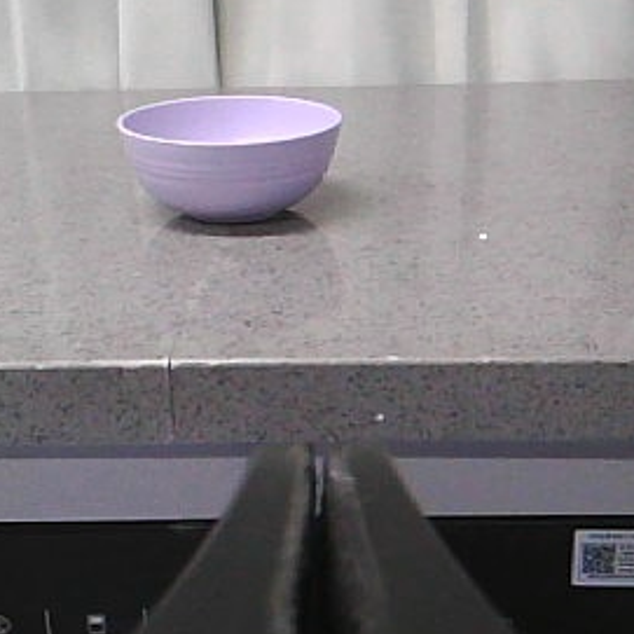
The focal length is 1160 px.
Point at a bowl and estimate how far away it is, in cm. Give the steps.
Location: (225, 160)
Edge pixels: (129, 157), (331, 157)
Size in the image = 331 - 129 = 202 px
Actual size ≈ 11.5 cm
Depth = focal length × actual size / size in the image = 1160 × 11.5 / 202 = 66.0 cm
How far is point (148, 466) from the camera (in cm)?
53.0
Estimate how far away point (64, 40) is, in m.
1.109
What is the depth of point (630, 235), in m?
0.644
